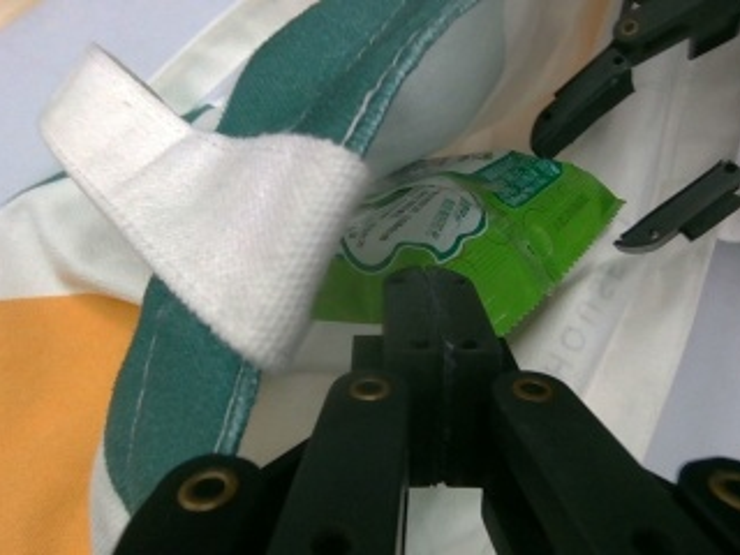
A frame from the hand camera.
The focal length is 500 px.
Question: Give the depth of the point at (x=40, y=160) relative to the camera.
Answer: 25.6 centimetres

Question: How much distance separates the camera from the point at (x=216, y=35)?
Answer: 25.5 centimetres

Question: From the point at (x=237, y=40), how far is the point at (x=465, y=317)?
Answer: 22.8 centimetres

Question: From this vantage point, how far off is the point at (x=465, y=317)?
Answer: 8.8 centimetres

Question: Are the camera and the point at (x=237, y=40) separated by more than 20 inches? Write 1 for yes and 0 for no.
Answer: 0

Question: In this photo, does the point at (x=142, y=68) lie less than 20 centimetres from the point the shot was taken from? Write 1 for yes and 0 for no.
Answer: 0

